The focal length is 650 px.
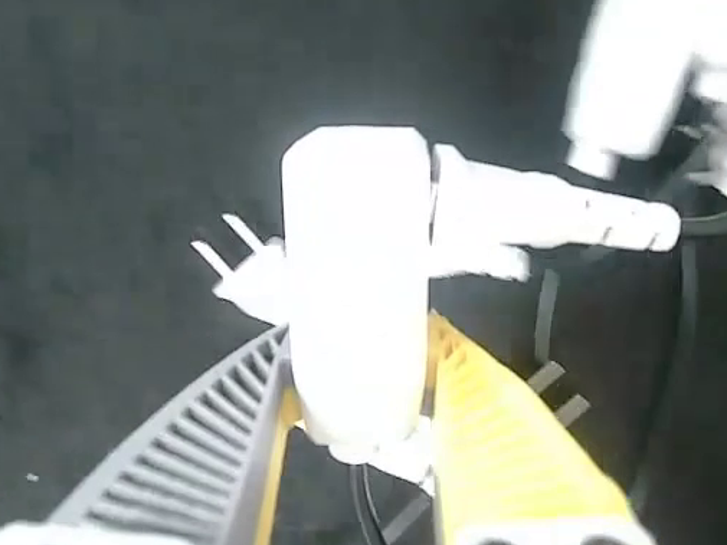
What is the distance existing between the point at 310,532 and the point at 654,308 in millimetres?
131

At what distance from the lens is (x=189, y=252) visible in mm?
212

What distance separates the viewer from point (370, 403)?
113mm

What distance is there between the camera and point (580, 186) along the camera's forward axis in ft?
0.65

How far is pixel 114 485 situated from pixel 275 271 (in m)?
0.12

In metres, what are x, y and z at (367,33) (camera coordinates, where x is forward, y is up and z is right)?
(0.197, 0.073, 0.001)

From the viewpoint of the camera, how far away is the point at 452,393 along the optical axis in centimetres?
11.2

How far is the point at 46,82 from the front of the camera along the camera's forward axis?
0.21 metres

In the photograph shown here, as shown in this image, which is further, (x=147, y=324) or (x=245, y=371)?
(x=147, y=324)

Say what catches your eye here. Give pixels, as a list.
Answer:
- white two-prong plug (546, 212)
- white block (354, 248)
- black cord (369, 521)

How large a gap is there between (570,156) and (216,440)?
141 mm

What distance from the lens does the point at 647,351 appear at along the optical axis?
0.20 meters

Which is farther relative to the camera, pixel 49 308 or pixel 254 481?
pixel 49 308

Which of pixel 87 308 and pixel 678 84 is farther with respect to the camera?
pixel 87 308

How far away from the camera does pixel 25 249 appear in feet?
0.71

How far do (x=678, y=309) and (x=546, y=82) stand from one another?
0.08m

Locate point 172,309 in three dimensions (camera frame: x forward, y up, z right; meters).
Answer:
(0.215, -0.012, -0.063)

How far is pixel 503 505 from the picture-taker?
0.09 meters
